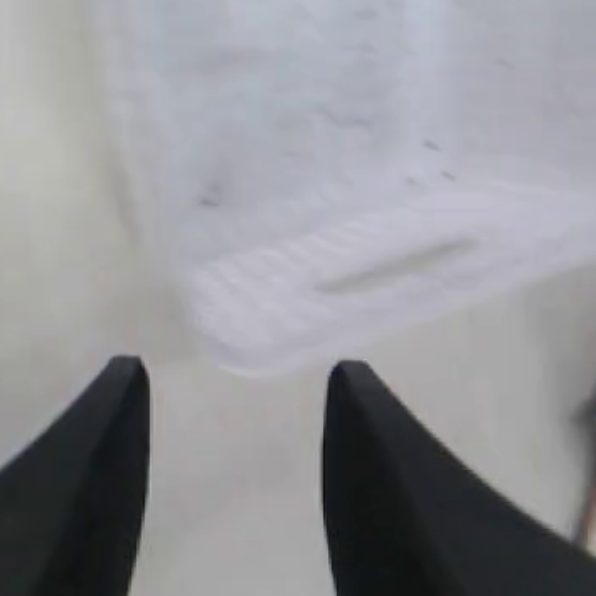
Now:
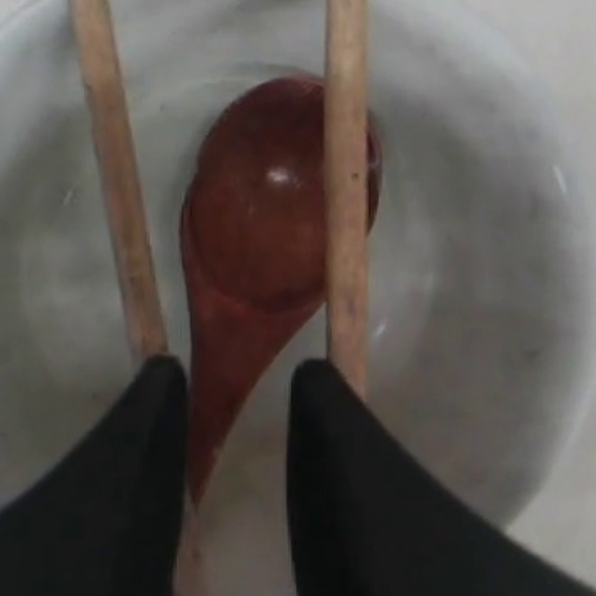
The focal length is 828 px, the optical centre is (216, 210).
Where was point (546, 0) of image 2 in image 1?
out of view
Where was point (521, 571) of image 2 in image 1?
on the gripper
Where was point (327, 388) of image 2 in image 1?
on the gripper
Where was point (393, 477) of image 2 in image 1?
on the gripper
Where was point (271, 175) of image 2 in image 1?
out of view
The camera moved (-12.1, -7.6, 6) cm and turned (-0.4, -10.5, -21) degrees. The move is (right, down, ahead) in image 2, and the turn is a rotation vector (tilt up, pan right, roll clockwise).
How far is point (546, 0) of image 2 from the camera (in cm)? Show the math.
In image 1: out of view, so can't triangulate
Depth by eye: about 19.3 cm
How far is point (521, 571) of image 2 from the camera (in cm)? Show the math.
In image 1: it moves with the camera, so can't triangulate
Depth by eye: about 6.7 cm
